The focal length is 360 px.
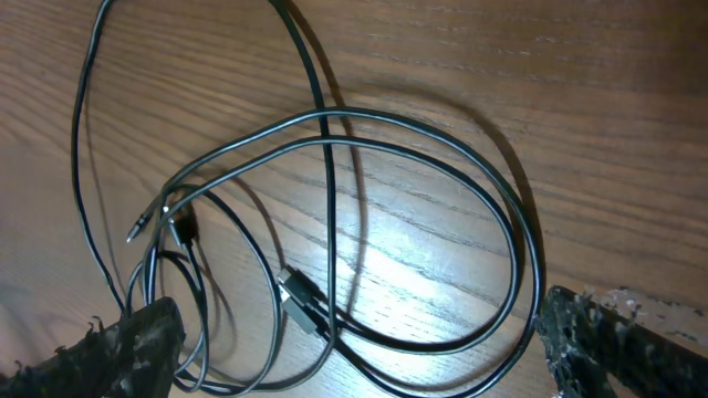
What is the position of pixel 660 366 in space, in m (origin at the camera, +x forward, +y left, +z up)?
(0.059, -0.051, -0.028)

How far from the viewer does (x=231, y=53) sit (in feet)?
0.705

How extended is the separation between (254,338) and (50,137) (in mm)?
252

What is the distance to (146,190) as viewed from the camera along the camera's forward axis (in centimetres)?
27.8

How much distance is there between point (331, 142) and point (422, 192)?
2.19 inches

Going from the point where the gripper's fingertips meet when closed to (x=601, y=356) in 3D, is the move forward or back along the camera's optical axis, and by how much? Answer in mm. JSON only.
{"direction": "back", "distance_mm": 22}

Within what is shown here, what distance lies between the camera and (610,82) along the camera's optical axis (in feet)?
0.478

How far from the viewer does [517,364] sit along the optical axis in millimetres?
193

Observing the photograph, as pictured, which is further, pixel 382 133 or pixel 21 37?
pixel 21 37

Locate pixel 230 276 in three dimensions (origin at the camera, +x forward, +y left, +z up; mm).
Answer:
(265, 89, -59)

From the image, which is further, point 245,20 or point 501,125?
point 245,20

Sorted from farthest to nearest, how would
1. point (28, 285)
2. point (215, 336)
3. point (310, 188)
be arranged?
point (28, 285) → point (215, 336) → point (310, 188)

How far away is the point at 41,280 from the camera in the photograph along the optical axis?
15.21 inches

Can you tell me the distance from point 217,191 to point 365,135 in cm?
11.7

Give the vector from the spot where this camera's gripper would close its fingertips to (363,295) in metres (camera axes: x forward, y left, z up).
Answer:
(0.127, -0.008, -0.026)

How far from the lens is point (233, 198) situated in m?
0.243

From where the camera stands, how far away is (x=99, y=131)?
0.283 m

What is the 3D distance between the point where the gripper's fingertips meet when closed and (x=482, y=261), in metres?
0.114

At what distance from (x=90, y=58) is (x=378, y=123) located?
0.229 m

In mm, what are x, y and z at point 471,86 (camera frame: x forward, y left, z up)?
(167, -57, 52)

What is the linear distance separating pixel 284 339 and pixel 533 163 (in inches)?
7.92

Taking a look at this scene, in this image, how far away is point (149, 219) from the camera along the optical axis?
0.285 metres

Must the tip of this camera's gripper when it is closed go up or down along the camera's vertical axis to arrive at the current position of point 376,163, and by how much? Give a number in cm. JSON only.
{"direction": "up", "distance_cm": 5.3}

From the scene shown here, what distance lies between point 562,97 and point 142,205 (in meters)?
0.294

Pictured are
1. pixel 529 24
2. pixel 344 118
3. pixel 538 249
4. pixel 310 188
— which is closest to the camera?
pixel 529 24

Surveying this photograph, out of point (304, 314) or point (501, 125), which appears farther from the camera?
point (304, 314)

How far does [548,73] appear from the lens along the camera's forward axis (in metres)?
0.154
